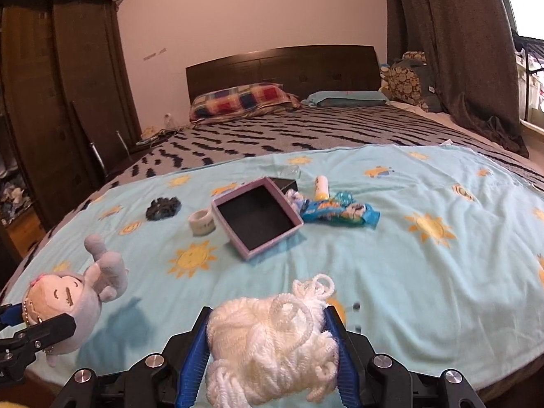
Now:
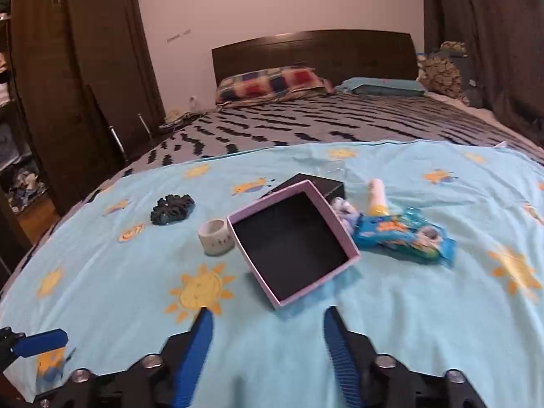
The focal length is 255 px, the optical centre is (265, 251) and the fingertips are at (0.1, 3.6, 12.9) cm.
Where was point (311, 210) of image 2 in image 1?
[269, 197]
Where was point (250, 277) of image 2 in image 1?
[228, 245]
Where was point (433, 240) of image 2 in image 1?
[358, 210]
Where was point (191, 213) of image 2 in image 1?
[179, 211]
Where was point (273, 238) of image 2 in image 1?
[244, 216]
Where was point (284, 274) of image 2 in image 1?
[252, 237]
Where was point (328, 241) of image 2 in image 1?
[281, 216]
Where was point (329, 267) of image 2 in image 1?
[282, 231]
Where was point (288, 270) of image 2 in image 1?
[254, 235]
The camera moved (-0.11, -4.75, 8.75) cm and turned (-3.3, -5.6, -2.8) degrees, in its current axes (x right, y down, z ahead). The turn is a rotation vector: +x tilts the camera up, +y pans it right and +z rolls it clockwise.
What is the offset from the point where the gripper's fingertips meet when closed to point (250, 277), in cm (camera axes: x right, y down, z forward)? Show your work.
Same point in image 1: (228, 245)
Lens distortion: small
Without the rotation = (228, 245) rotated by (3.3, 5.6, 2.8) degrees = (254, 229)
Parallax in y = 229 - 277 = -48 px
Pixels from centre = 229 - 251 = -22 px
Depth = (focal length × move down - pixels from centre × move ahead) / parallax = (255 × (-4.75) - (-22) × 8.75) / (-48) = (-1211.25 - (-192.5)) / (-48) = -1018.75 / (-48) = 21.2 cm
Right of the camera = (x - centre x) × depth / focal length = (250 - 265) × 21.2 / 255 = -1.2 cm
Down from the camera = (y - centre y) × depth / focal length = (277 - 251) × 21.2 / 255 = 2.2 cm
From the fingertips = (right, down, depth) - fingertips = (-1.2, 2.2, 21.2) - (0.1, 3.6, 12.9) = (-1.3, -1.4, 8.3) cm
Between the fingers? no
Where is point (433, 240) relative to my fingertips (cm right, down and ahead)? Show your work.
Same point in image 1: (358, 210)
Lens distortion: too large to triangulate
Depth ≈ 17.8 cm
Right of the camera ≈ 13.9 cm
Down from the camera ≈ -0.9 cm
From the fingertips = (right, down, depth) - fingertips = (13.9, -0.9, 17.8) - (0.1, 3.6, 12.9) = (13.8, -4.5, 4.9) cm
Between the fingers? no
